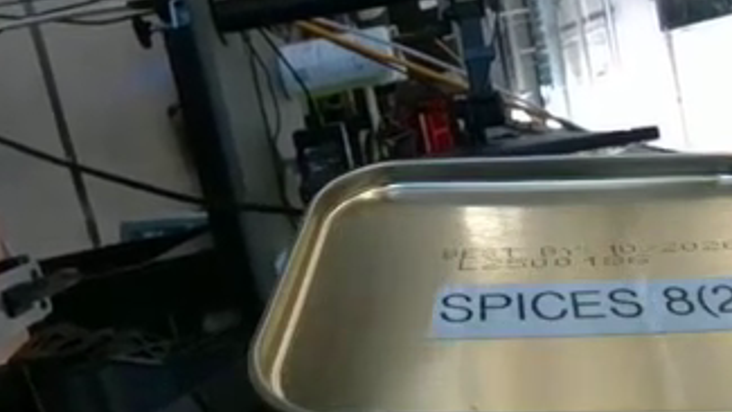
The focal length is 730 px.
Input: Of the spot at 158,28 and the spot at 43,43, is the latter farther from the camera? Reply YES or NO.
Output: YES
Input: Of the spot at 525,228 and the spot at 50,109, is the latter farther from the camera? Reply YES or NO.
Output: YES
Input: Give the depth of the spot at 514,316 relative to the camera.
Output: 7.9 cm
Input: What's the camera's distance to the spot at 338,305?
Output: 8.5 cm
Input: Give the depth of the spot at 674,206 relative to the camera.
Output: 8.9 cm
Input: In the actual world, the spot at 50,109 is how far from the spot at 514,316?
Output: 292.1 cm
